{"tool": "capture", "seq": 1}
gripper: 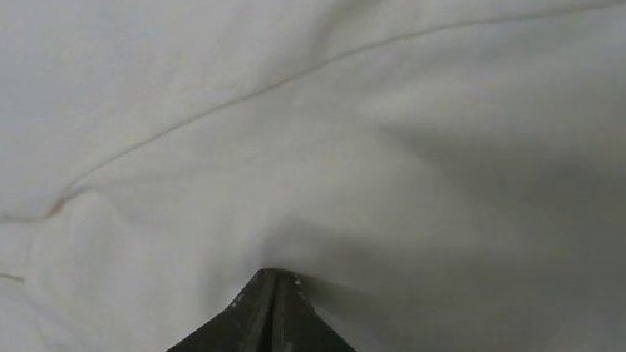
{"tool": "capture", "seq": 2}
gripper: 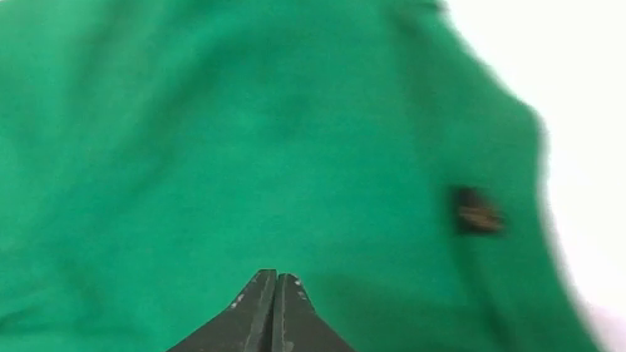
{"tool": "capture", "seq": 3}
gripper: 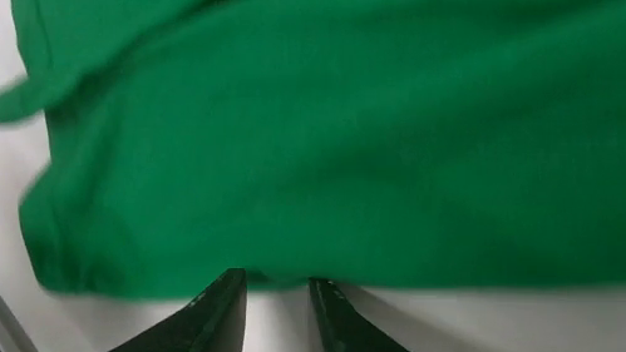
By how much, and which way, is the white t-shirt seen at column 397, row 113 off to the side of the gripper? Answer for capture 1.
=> That's 3.0 cm right.
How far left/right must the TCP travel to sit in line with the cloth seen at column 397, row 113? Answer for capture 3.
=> It comes to 3.0 cm right.
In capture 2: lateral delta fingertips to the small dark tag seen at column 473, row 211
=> Approximately 6.3 cm right.
